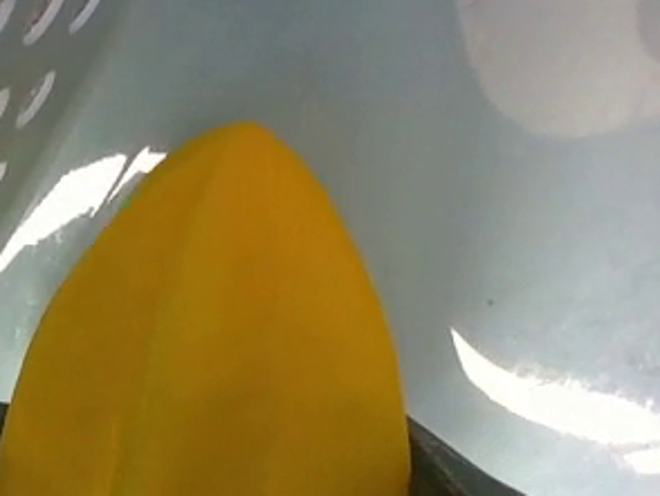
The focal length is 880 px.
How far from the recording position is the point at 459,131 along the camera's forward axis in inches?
5.42

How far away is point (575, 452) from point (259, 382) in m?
0.070

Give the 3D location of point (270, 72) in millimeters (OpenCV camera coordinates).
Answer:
(-9, -26, 136)

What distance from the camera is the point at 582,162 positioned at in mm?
139

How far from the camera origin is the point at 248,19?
0.436ft

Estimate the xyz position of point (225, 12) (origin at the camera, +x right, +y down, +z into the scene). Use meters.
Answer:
(-0.016, -0.035, 0.133)

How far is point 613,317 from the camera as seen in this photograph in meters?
0.147

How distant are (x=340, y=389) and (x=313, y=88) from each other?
0.047 meters

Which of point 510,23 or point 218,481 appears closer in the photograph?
point 218,481

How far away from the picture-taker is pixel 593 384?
0.151 meters

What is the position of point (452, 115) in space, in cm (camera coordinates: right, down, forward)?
(1.8, -2.0, 13.7)

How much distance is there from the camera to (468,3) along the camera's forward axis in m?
0.132

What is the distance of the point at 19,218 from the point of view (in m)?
0.142

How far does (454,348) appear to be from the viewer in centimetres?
14.9

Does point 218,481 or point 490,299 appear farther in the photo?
point 490,299

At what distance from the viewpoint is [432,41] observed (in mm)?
133

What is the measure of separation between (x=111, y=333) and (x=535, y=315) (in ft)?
0.232

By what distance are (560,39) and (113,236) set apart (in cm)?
6.9

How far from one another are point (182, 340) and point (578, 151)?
67 mm

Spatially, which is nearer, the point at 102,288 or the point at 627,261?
the point at 102,288

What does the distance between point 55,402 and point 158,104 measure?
0.051 meters
